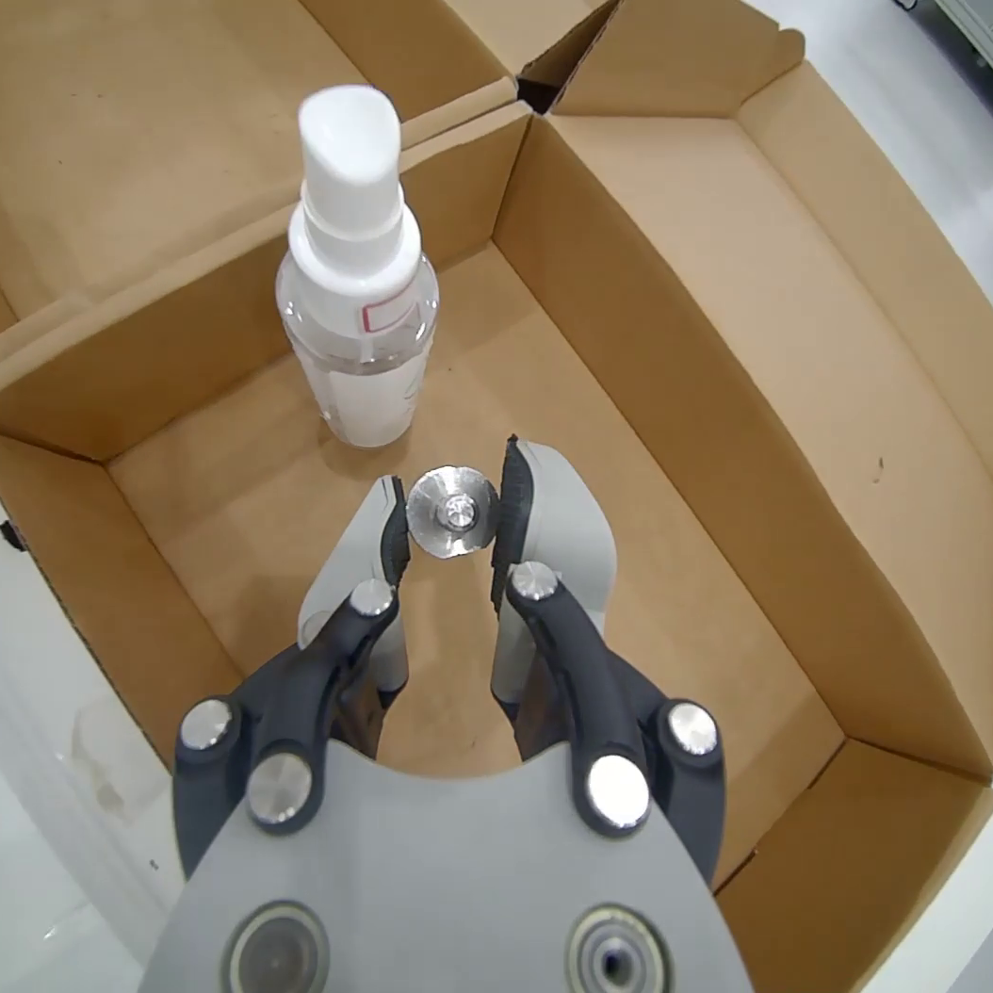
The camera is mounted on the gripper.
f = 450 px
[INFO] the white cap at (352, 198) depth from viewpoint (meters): 0.07
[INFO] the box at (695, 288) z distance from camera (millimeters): 158
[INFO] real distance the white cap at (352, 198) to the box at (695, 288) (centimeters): 14
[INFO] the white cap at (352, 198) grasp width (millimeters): 15
